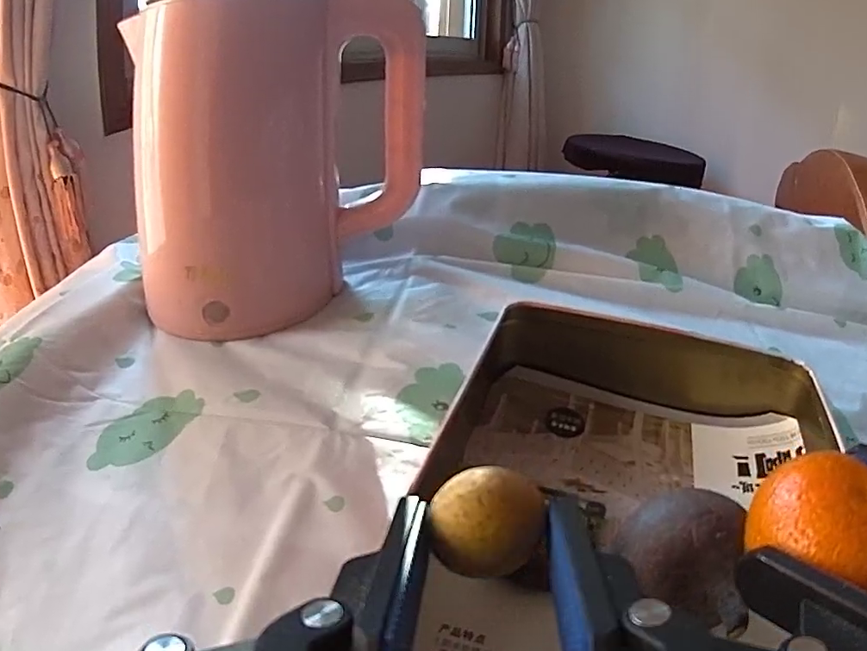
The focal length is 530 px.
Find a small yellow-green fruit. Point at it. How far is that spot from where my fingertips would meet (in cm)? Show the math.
Where the fingertips would meet: pixel (484, 519), depth ≈ 13.1 cm
Small yellow-green fruit: pixel (489, 513), depth ≈ 10.8 cm
Ahead = object depth − fingertip depth = 10.8 − 13.1 = -2.3 cm
Right of the fingertips ≈ 0.1 cm
Down from the fingertips ≈ -0.7 cm
Straight-line distance = √(ahead² + right² + down²) = √((-2.3)² + 0.1² + (-0.7)²) = 2.4 cm
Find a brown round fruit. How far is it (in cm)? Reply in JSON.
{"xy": [680, 544], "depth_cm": 13.6}
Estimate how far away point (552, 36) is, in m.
2.11
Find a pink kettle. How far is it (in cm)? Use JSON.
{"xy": [234, 92], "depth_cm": 22.7}
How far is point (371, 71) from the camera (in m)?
1.33
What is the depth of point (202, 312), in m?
0.28
